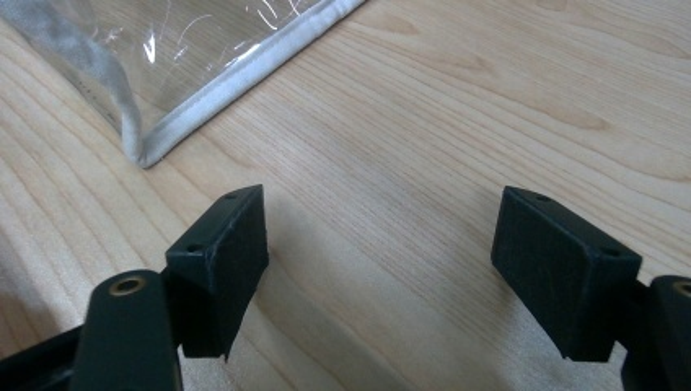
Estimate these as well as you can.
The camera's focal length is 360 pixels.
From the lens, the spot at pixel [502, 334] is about 9.4 cm away.
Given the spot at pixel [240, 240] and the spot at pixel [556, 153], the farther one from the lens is the spot at pixel [556, 153].
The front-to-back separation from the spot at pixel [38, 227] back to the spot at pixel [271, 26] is 4.5 cm.
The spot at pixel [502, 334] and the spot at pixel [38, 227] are 14.3 cm apart.
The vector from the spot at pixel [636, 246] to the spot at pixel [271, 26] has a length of 15.8 cm.
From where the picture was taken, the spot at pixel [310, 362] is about 9.2 cm away.
